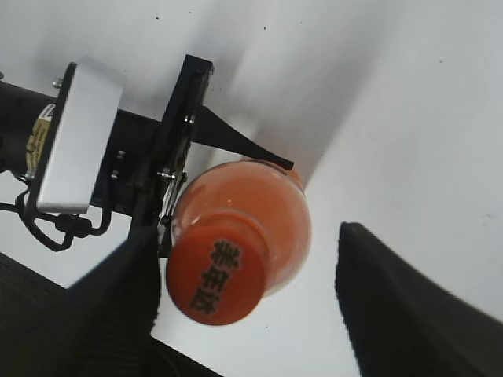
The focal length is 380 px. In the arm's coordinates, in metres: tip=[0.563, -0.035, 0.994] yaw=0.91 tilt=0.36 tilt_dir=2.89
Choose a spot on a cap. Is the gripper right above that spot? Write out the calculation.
Cap: at (218, 273)
Where the gripper would land: (249, 255)
Gap right in the picture ~ -0.006 m
Gap up in the picture ~ 0.000 m
Picture right, in the arm's axes = (cos(yaw), sin(yaw)) = (cos(0.91), sin(0.91)) = (0.614, 0.790)
Picture up, in the arm's axes = (-sin(yaw), cos(yaw)) = (-0.790, 0.614)
Move = gap right * picture right + gap up * picture up = -0.006 * (0.614, 0.790) + 0.000 * (-0.790, 0.614) = (-0.004, -0.005) m
New position = tip + move = (0.563, -0.035) + (-0.004, -0.005) = (0.559, -0.040) m
Length of the move = sqrt((-0.004)**2 + (-0.005)**2) = 0.006 m
Lined up (within 0.02 m)? 0.006 < 0.02, so yes
